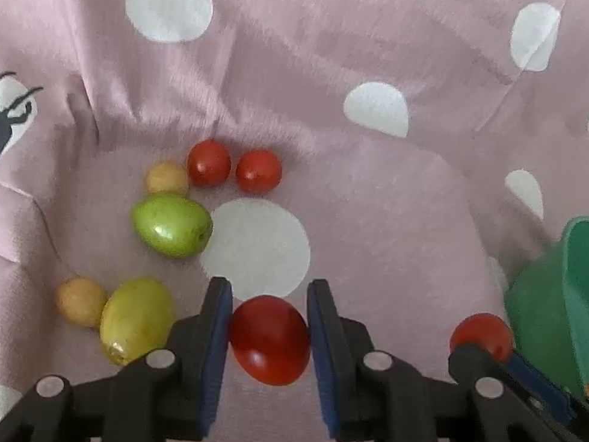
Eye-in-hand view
Which of the green fruit at <170, 223> or the smaller red tomato at <260, 169> does not have the other one to its right, from the camera's view?
The smaller red tomato
Which direction, left or right from the camera's perspective, does the smaller red tomato at <260, 169> travel if someone pushes it directly toward the yellow-green fruit at <140, 310>?
Left
If the yellow-green fruit at <140, 310> were pushed directly toward the centre of the photo, which way would it move in the image, right or left?
Right
Counting pixel columns from the left edge, does the green fruit at <170, 223> come after the middle column?
No
